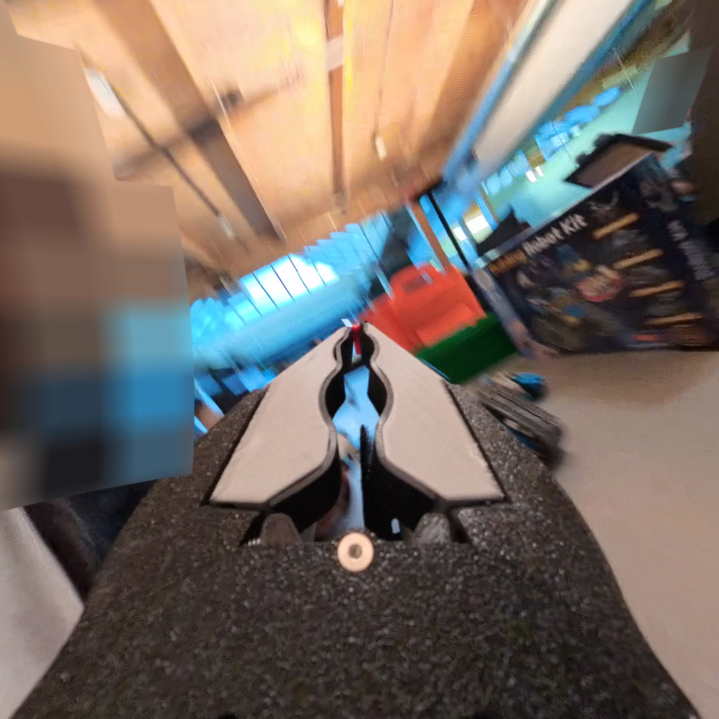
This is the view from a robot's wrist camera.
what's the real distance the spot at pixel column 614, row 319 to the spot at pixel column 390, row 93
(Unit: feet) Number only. 15.2
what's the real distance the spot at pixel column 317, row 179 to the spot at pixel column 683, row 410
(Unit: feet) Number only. 17.2
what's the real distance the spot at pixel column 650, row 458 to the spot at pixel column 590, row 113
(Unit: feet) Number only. 18.7
